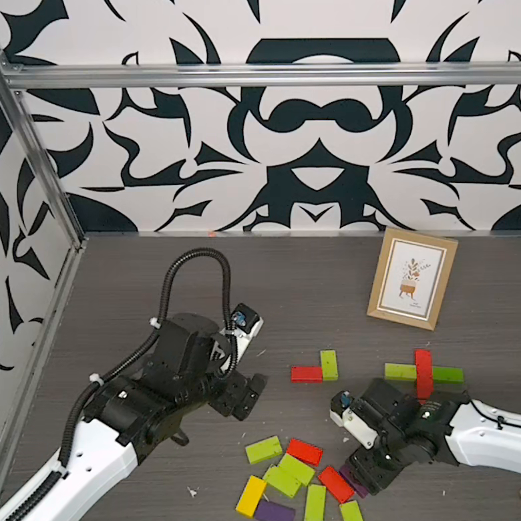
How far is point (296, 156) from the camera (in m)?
1.106
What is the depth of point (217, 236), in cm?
124.4
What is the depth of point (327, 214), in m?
1.227
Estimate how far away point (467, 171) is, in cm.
114.0
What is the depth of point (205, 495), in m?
0.854
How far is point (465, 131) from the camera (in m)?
1.066
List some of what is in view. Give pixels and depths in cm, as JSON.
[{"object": "dark green block", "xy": [445, 375], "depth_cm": 99.0}, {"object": "lime block", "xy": [316, 495], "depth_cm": 84.4}, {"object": "wooden picture frame", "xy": [411, 277], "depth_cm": 103.5}, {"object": "lime block pair", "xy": [288, 476], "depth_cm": 86.0}, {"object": "purple block", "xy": [273, 514], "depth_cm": 83.0}, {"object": "lime block", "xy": [351, 511], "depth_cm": 82.5}]
